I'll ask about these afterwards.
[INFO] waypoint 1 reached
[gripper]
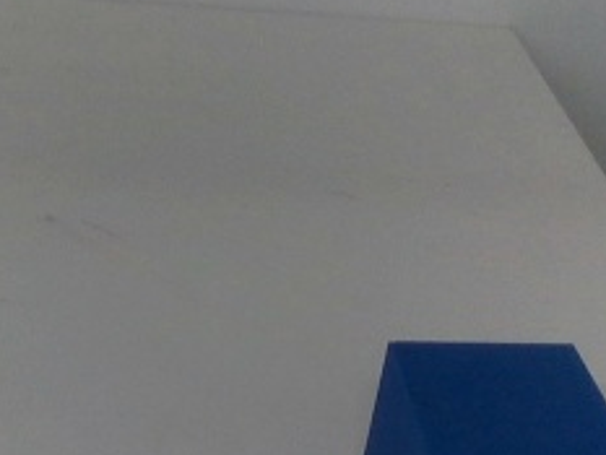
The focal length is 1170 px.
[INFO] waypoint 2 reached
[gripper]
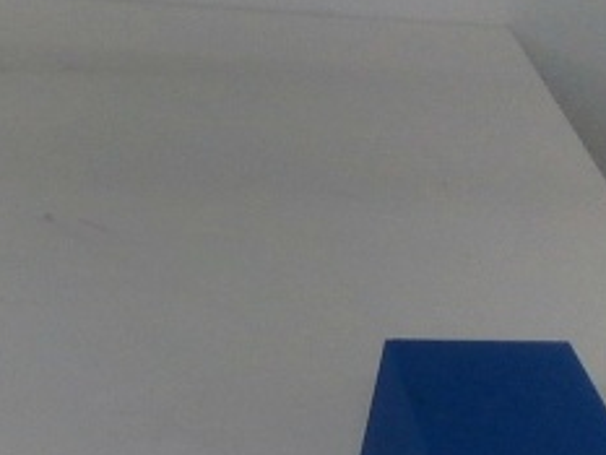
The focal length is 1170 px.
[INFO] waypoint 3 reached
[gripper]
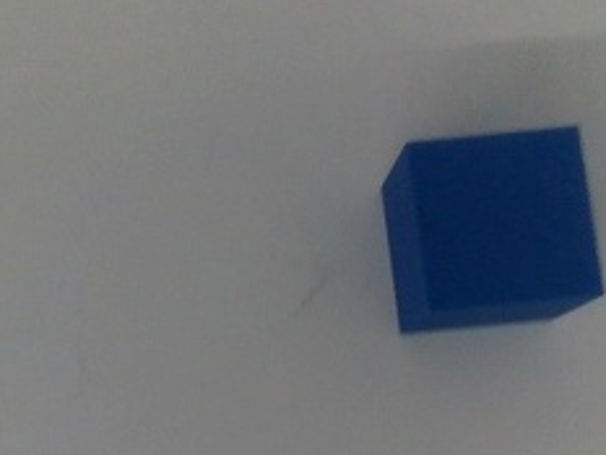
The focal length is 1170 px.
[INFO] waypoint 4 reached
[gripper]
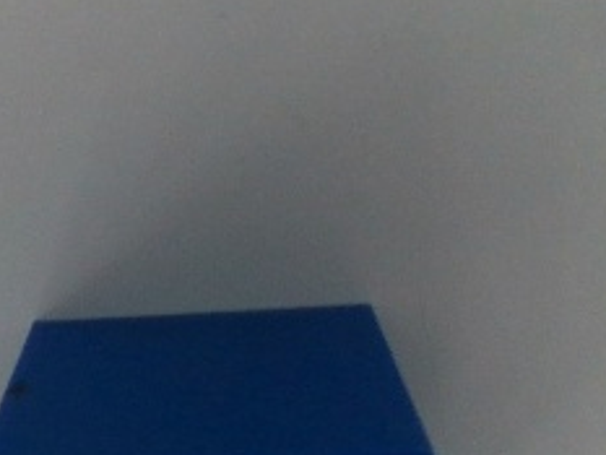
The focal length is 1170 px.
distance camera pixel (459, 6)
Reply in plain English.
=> The camera is separated from pixel (459, 6) by 6.5 in.
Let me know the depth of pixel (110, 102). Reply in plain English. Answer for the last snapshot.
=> The depth of pixel (110, 102) is 6.5 in.
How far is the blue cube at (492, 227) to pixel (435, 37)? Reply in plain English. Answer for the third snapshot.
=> The distance from the blue cube at (492, 227) to pixel (435, 37) is 3.7 in.
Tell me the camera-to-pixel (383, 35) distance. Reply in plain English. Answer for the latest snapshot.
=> From where the picture was taken, pixel (383, 35) is about 6.5 in away.
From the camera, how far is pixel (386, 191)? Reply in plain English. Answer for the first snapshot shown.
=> Pixel (386, 191) is at a depth of 19.3 in.
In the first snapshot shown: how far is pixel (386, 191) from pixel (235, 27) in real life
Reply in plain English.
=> The segment joining pixel (235, 27) and pixel (386, 191) has a length of 6.7 in.
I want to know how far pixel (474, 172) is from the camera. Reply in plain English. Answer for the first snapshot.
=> Pixel (474, 172) sits 20.4 in from the camera.
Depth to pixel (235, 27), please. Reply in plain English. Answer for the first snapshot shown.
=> The camera is separated from pixel (235, 27) by 24.3 in.
